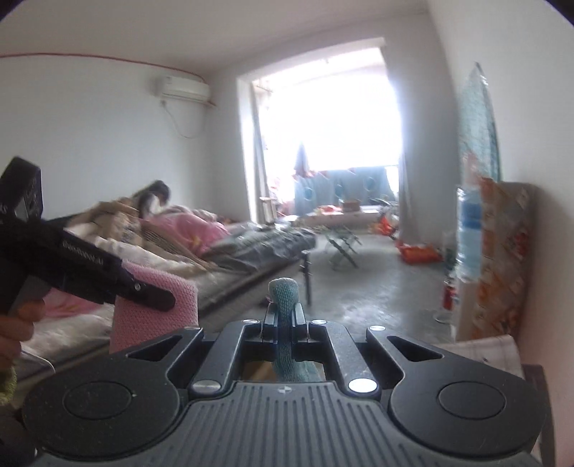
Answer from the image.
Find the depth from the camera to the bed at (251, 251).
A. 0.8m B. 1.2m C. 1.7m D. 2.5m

B. 1.2m

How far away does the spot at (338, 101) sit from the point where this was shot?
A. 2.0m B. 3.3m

B. 3.3m

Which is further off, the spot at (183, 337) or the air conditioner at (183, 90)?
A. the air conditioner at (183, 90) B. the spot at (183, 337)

A. the air conditioner at (183, 90)

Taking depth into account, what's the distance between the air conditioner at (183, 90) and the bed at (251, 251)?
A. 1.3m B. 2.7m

B. 2.7m

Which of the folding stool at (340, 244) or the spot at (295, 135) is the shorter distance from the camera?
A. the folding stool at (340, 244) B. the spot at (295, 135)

A. the folding stool at (340, 244)

